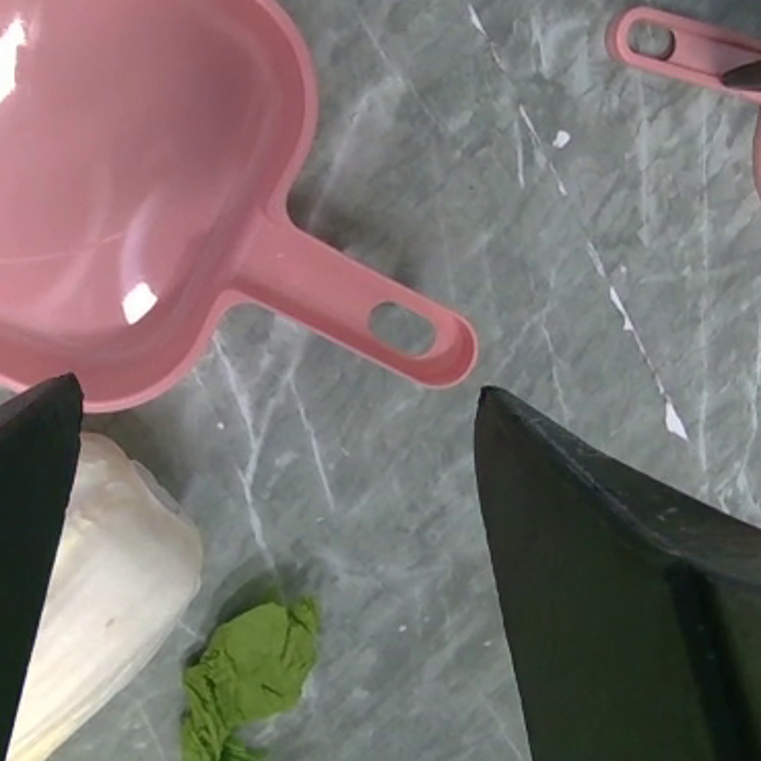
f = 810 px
If the dustpan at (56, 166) slides right in the image, does the sideways gap between it and the thin pink handle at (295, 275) get smaller? yes
In a mirror-image copy of this photo, is the dustpan to the right or left of the thin pink handle? right
